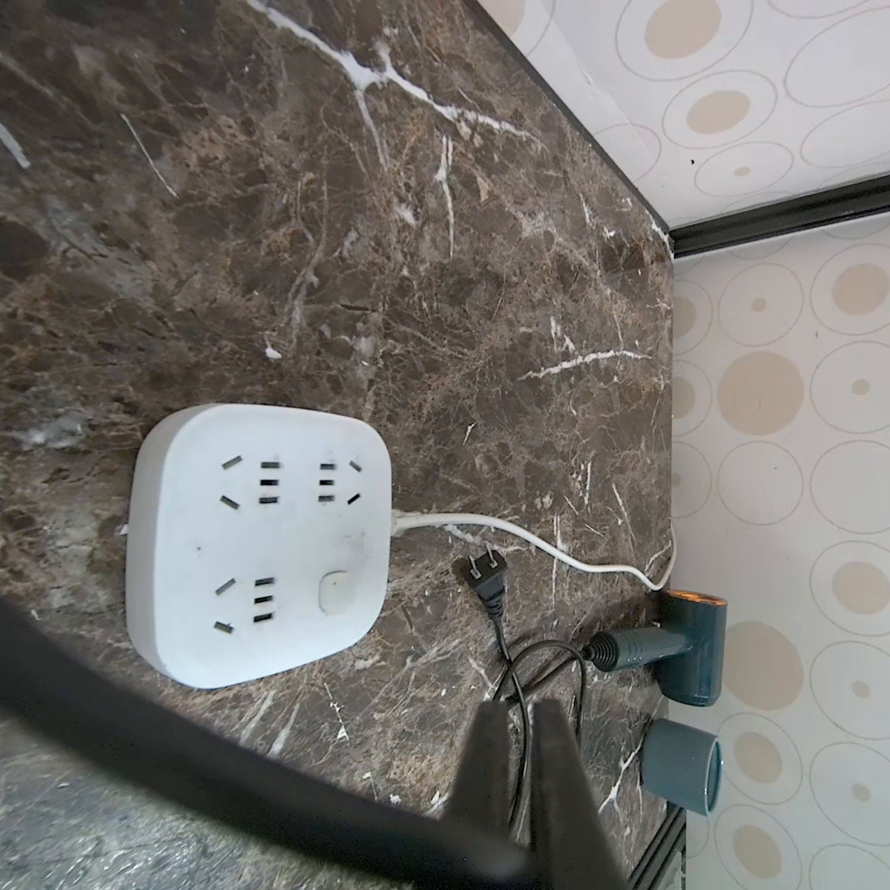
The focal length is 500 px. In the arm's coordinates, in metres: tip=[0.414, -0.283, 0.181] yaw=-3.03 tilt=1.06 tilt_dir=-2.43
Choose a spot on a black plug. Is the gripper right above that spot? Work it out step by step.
Black plug: pixel (477, 569)
Where the gripper would land: (192, 614)
Gap right in the image ≈ 0.174 m
Gap up in the image ≈ -0.016 m (measured parallel to the ground, though from here the point appears above the landing spot)
Image right, in the arm's axes = (cos(yaw), sin(yaw)) = (cos(-3.03), sin(-3.03)) = (-0.994, -0.111)
Image up, in the arm's axes = (-sin(yaw), cos(yaw)) = (0.111, -0.994)
Move = gap right × image right + gap up × image up = 0.174 × (-0.994, -0.111) + (-0.016) × (0.111, -0.994) = (-0.175, -0.003) m
New position = tip + move = (0.414, -0.283) + (-0.175, -0.003) = (0.239, -0.286) m
Length of the move = √((-0.175)² + (-0.003)²) = 0.175 m
Lined up (within 0.02 m)? 0.175 ≥ 0.02, so no
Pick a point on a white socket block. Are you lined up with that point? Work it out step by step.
White socket block: pixel (259, 511)
Where the gripper would land: (192, 614)
Gap right in the image ≈ 0.022 m
Gap up in the image ≈ 0.032 m
Image right, in the arm's axes = (cos(yaw), sin(yaw)) = (cos(-3.03), sin(-3.03)) = (-0.994, -0.111)
Image up, in the arm's axes = (-sin(yaw), cos(yaw)) = (0.111, -0.994)
Move = gap right × image right + gap up × image up = 0.022 × (-0.994, -0.111) + 0.032 × (0.111, -0.994) = (-0.018, -0.034) m
New position = tip + move = (0.414, -0.283) + (-0.018, -0.034) = (0.396, -0.317) m
Length of the move = √((-0.018)² + (-0.034)²) = 0.038 m
Lined up (within 0.02 m)? 0.038 ≥ 0.02, so no
